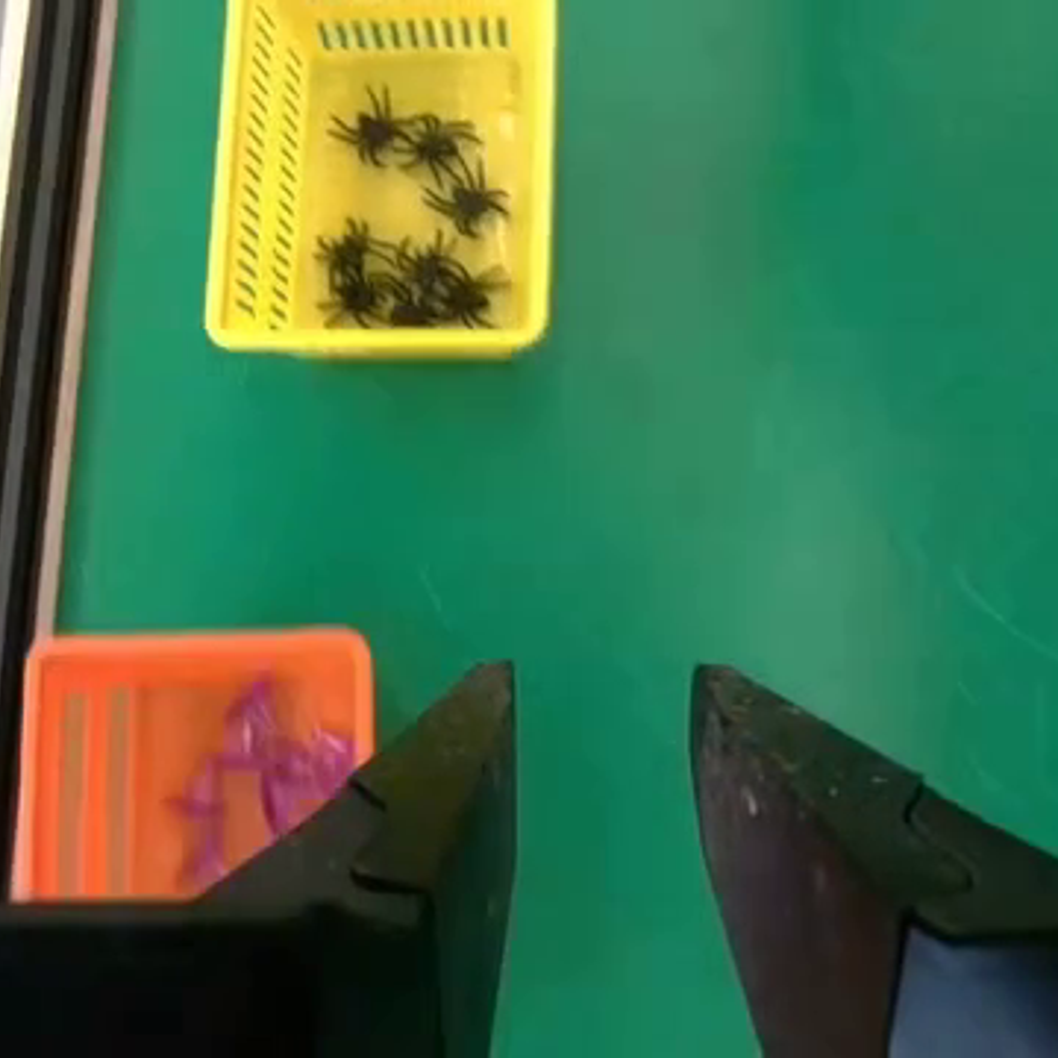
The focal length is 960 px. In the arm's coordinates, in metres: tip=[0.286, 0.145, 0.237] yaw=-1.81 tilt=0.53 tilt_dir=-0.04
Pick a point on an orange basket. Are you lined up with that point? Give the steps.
Orange basket: pixel (195, 733)
Going straight down, the gripper lands at: (624, 703)
Error right in the picture ~ -0.158 m
Error up in the picture ~ -0.012 m
Picture right, in the arm's axes = (cos(yaw), sin(yaw)) = (cos(-1.81), sin(-1.81)) = (-0.237, -0.972)
Picture up, in the arm's axes = (-sin(yaw), cos(yaw)) = (0.972, -0.237)
Move = error right * picture right + error up * picture up = -0.158 * (-0.237, -0.972) + (-0.012) * (0.972, -0.237) = (0.026, 0.156) m
Goal = tip + move = (0.286, 0.145) + (0.026, 0.156) = (0.312, 0.301) m
Distance to move = sqrt(0.026**2 + 0.156**2) = 0.158 m
Lined up (within 0.02 m)? 0.158 >= 0.02, so no
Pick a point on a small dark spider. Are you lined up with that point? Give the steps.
Small dark spider: pixel (468, 204)
Going straight down, the gripper lands at: (624, 703)
Error right in the picture ~ -0.057 m
Error up in the picture ~ 0.190 m
Picture right, in the arm's axes = (cos(yaw), sin(yaw)) = (cos(-1.81), sin(-1.81)) = (-0.237, -0.972)
Picture up, in the arm's axes = (-sin(yaw), cos(yaw)) = (0.972, -0.237)
Move = error right * picture right + error up * picture up = -0.057 * (-0.237, -0.972) + 0.190 * (0.972, -0.237) = (0.198, 0.010) m
Goal = tip + move = (0.286, 0.145) + (0.198, 0.010) = (0.484, 0.155) m
Distance to move = sqrt(0.198**2 + 0.010**2) = 0.198 m
Lined up (within 0.02 m)? 0.198 >= 0.02, so no
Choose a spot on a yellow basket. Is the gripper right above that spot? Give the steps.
Yellow basket: pixel (456, 54)
Going straight down, the gripper lands at: (624, 703)
Error right in the picture ~ -0.062 m
Error up in the picture ~ 0.255 m
Picture right, in the arm's axes = (cos(yaw), sin(yaw)) = (cos(-1.81), sin(-1.81)) = (-0.237, -0.972)
Picture up, in the arm's axes = (-sin(yaw), cos(yaw)) = (0.972, -0.237)
Move = error right * picture right + error up * picture up = -0.062 * (-0.237, -0.972) + 0.255 * (0.972, -0.237) = (0.263, 0.000) m
Goal = tip + move = (0.286, 0.145) + (0.263, 0.000) = (0.549, 0.145) m
Distance to move = sqrt(0.263**2 + 0.000**2) = 0.263 m
Lined up (within 0.02 m)? 0.263 >= 0.02, so no
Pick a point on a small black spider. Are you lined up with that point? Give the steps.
Small black spider: pixel (430, 145)
Going straight down, the gripper lands at: (624, 703)
Error right in the picture ~ -0.072 m
Error up in the picture ~ 0.216 m
Picture right, in the arm's axes = (cos(yaw), sin(yaw)) = (cos(-1.81), sin(-1.81)) = (-0.237, -0.972)
Picture up, in the arm's axes = (-sin(yaw), cos(yaw)) = (0.972, -0.237)
Move = error right * picture right + error up * picture up = -0.072 * (-0.237, -0.972) + 0.216 * (0.972, -0.237) = (0.227, 0.019) m
Goal = tip + move = (0.286, 0.145) + (0.227, 0.019) = (0.513, 0.164) m
Distance to move = sqrt(0.227**2 + 0.019**2) = 0.228 m
Lined up (within 0.02 m)? 0.228 >= 0.02, so no
